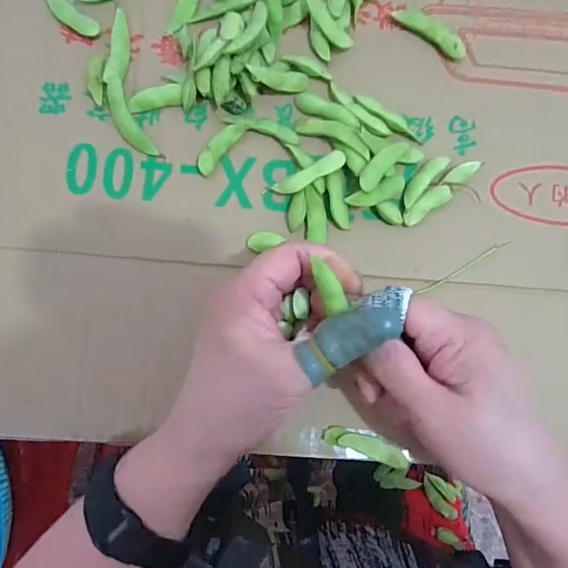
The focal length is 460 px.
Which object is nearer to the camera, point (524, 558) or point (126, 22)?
point (524, 558)

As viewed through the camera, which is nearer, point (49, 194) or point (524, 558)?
point (524, 558)

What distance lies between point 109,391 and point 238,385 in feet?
0.35

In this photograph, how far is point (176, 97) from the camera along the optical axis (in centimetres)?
31.3

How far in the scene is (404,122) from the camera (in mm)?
328

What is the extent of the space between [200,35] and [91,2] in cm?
7.8

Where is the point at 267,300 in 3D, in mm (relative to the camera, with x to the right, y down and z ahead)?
(-9, 10, 232)

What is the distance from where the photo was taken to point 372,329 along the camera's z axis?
0.21m

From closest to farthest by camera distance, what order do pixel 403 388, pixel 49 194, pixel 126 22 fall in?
pixel 403 388
pixel 49 194
pixel 126 22

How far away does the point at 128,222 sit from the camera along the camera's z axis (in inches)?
11.82

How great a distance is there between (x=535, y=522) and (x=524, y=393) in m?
0.06

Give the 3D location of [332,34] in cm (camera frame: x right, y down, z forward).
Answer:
(3.1, -16.3, 32.6)

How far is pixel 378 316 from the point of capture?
216mm

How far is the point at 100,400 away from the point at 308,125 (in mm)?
221

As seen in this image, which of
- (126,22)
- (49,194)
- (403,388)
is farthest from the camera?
(126,22)

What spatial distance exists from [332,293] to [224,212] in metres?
0.12

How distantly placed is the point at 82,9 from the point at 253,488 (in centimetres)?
46.2

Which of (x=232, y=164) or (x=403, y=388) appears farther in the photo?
(x=232, y=164)

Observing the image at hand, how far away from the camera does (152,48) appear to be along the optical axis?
32.7 cm

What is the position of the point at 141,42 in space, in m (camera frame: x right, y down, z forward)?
(-0.098, -0.162, 0.327)

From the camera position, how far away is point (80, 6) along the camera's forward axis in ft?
1.05

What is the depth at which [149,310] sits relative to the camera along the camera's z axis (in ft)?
0.95

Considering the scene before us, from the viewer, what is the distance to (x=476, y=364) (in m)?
0.21
